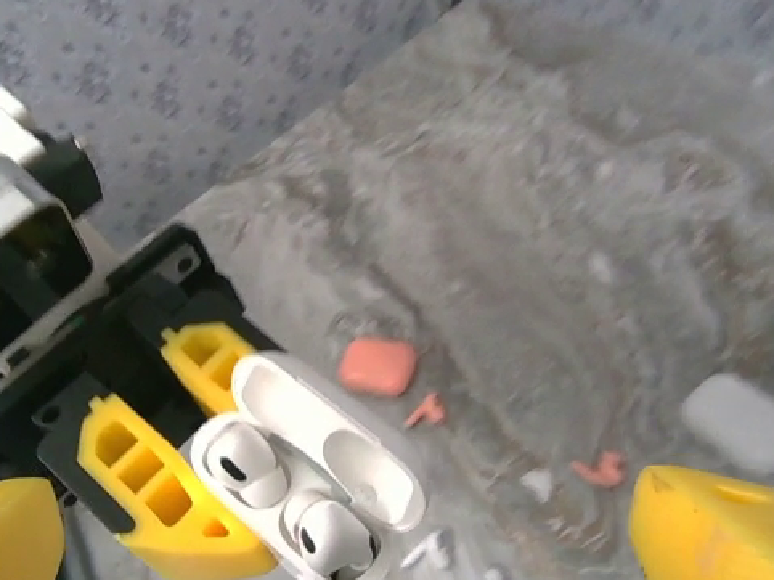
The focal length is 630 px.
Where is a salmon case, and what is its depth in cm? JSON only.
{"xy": [378, 365], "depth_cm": 48.4}
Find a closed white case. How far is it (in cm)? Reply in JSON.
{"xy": [742, 421], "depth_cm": 36.0}
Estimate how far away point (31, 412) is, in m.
0.18
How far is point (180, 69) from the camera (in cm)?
74.9
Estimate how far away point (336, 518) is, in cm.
14.2
